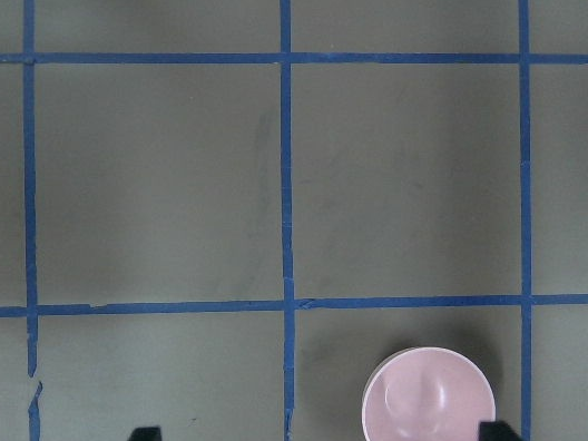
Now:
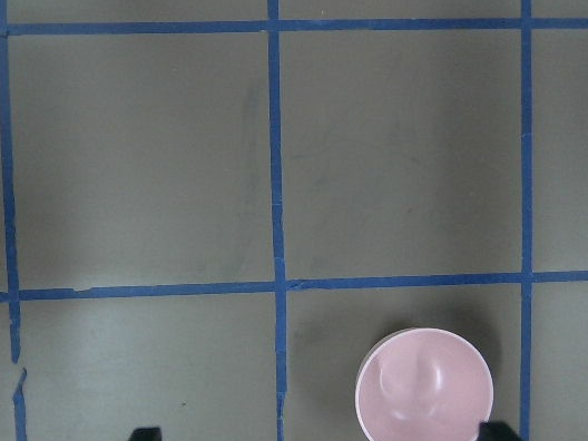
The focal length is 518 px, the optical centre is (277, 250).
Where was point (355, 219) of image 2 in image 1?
[362, 242]
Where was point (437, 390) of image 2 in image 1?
[440, 408]
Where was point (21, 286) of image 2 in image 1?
[40, 301]
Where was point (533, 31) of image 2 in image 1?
[531, 66]
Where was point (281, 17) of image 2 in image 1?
[293, 50]
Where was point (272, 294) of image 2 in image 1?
[281, 312]
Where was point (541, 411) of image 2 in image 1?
[542, 430]
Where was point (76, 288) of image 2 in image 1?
[92, 304]
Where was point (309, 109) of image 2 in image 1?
[318, 136]
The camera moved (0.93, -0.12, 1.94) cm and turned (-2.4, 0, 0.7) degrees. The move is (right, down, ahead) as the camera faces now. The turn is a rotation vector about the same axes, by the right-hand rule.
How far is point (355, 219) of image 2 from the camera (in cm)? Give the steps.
Same point in image 1: (362, 242)
Lens distortion: small
Without the rotation = (362, 242) rotated by (2.4, 0, -0.7) degrees = (362, 219)
Parallax in x = 362 - 355 = 7 px, too small to triangulate
Depth ~ 48.0 cm
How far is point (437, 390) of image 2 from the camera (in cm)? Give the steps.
Same point in image 1: (440, 408)
Lens distortion: small
Without the rotation = (440, 408) rotated by (2.4, 0, -0.7) degrees = (440, 383)
Parallax in y = 383 - 390 = -7 px, too small to triangulate
Depth ~ 48.6 cm
